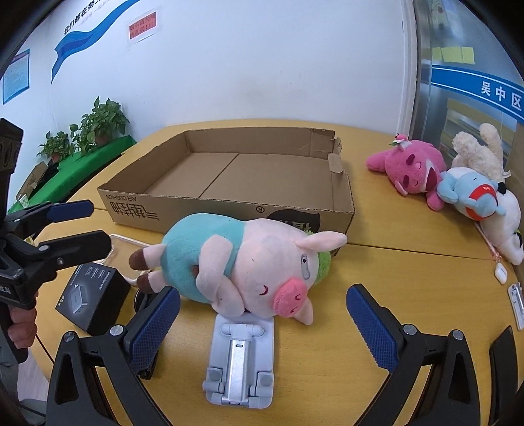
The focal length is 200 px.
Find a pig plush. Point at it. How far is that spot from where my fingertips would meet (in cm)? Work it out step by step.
Where the fingertips would meet: pixel (263, 283), depth: about 12.9 cm
Pig plush: pixel (261, 266), depth: about 16.0 cm
Forward = object depth - fingertip depth = 16.0 - 12.9 = 3.1 cm
Right of the fingertips: about -0.2 cm
Down from the fingertips: about -0.5 cm
Distance = sqrt(forward^2 + right^2 + down^2) = sqrt(3.1^2 + (-0.2)^2 + (-0.5)^2) = 3.1 cm
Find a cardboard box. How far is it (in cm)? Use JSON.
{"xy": [288, 175], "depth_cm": 43.2}
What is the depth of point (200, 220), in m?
0.189
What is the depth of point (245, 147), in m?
0.528
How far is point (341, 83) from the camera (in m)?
0.691
